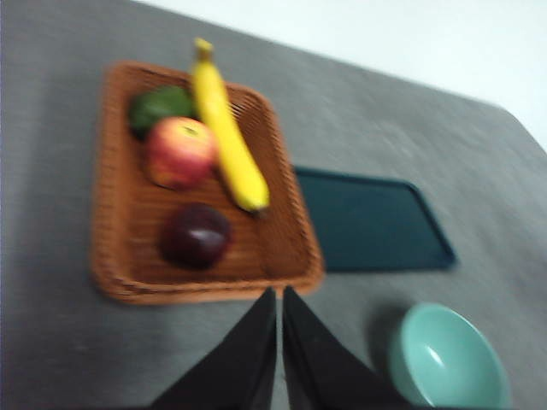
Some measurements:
Q: If the camera pans steadily, which direction, left or right, makes the red-yellow fruit located at <178, 153> drop out of view soonest?
A: Right
Q: Would a small move of the gripper to the camera's left take it farther from the plum?
A: No
